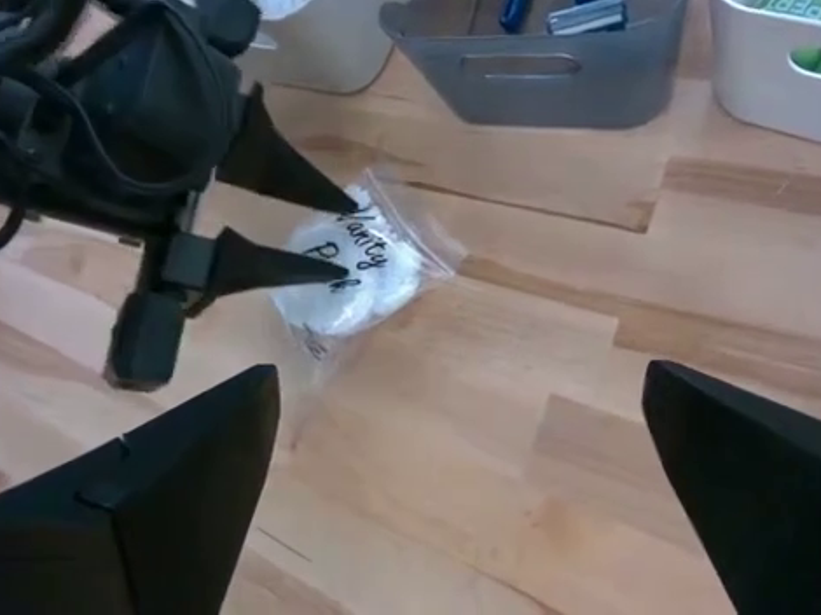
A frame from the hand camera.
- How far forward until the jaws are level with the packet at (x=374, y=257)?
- 197 mm
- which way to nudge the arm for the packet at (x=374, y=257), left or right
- Left
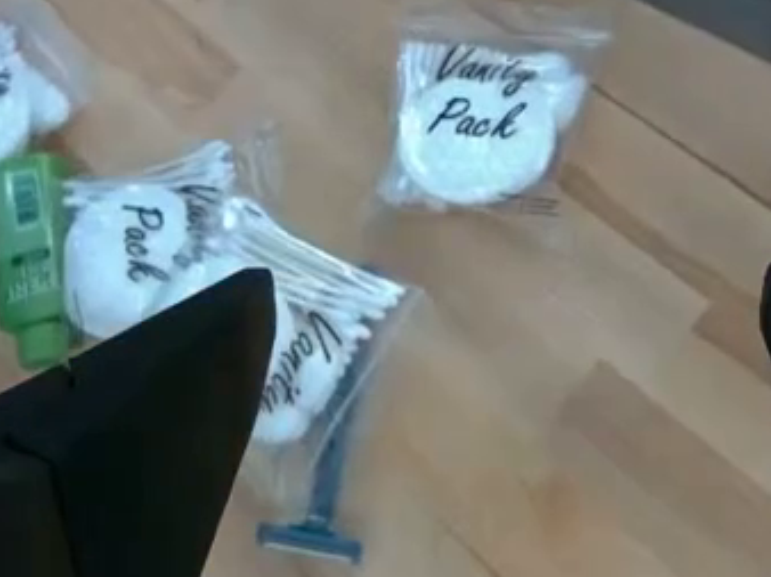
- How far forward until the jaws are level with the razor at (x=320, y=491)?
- 140 mm
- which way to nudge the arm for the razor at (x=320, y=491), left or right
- Left
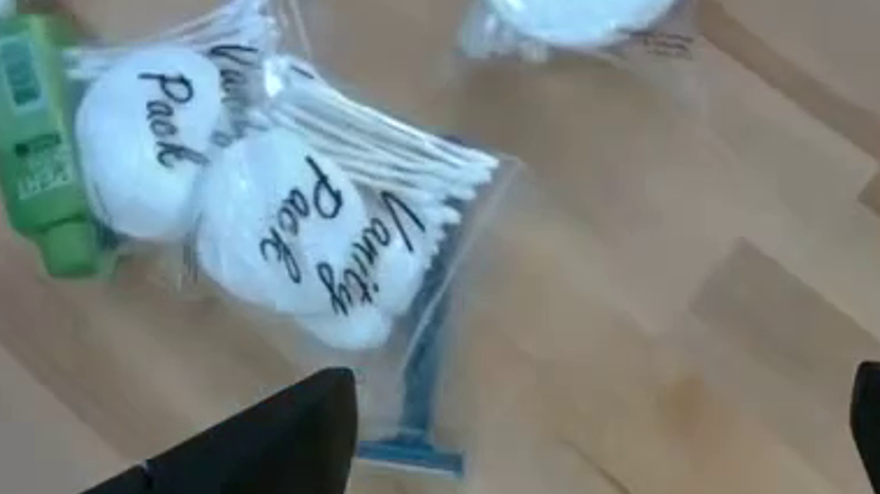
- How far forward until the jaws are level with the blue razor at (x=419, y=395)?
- 137 mm
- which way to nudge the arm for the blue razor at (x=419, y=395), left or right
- Left
